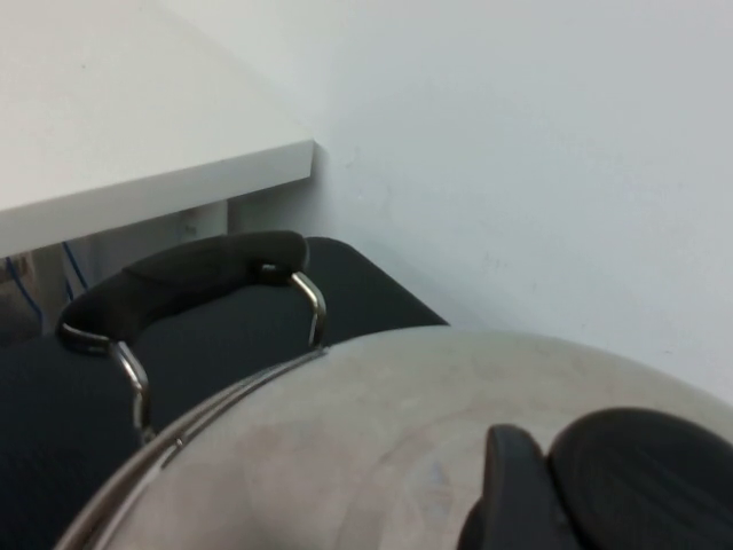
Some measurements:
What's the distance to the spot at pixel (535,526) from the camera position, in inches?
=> ~3.3in
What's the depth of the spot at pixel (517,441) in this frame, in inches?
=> ~4.2in
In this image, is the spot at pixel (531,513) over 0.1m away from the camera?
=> Nope
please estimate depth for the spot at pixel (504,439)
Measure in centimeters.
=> ~10.7cm
